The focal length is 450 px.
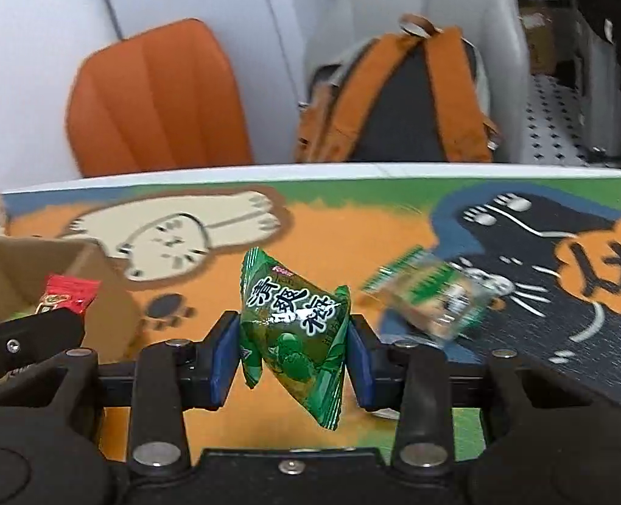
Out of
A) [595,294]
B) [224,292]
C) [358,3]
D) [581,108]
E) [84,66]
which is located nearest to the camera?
[595,294]

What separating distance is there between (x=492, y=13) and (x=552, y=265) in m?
0.532

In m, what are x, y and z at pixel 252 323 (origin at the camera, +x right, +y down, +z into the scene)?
(-0.017, 0.021, 0.132)

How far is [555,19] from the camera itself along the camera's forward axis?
216.0 centimetres

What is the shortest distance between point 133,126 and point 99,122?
0.300 feet

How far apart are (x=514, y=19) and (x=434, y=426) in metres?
0.749

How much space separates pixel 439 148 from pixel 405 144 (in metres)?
0.056

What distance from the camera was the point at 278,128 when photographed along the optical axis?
117.7 cm

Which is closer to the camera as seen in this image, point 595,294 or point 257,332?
point 257,332

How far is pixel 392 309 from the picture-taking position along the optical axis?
0.314 meters

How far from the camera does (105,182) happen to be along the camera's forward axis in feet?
2.117

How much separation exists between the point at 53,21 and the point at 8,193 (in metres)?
0.517

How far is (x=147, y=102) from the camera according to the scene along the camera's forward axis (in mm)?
1067

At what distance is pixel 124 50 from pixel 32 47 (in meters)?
0.252

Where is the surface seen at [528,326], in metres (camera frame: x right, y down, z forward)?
(0.144, 0.051, 0.275)

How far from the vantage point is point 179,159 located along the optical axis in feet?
3.726

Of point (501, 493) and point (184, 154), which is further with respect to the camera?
point (184, 154)

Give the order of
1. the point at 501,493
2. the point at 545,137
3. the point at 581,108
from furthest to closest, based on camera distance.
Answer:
1. the point at 545,137
2. the point at 581,108
3. the point at 501,493

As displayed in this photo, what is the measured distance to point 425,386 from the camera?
0.266ft

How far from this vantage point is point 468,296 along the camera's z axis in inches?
11.20

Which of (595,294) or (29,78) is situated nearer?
(595,294)

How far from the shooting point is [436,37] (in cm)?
67.5

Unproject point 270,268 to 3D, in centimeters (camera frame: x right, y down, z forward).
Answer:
(-1.3, 0.5, 14.4)
